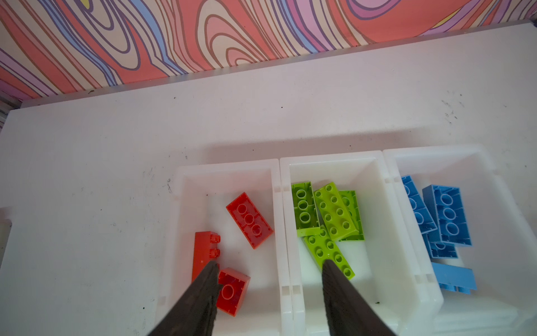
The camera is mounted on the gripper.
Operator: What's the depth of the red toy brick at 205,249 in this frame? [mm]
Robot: 225 mm
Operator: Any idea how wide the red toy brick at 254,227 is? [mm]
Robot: 31 mm
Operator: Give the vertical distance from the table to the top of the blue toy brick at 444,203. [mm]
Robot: 51 mm
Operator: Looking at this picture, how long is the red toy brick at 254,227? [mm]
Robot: 63 mm
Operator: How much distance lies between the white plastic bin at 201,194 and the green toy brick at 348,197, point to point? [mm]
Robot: 209 mm
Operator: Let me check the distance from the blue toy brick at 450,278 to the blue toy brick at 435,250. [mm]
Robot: 30 mm
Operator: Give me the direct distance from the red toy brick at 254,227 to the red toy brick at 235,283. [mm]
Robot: 63 mm
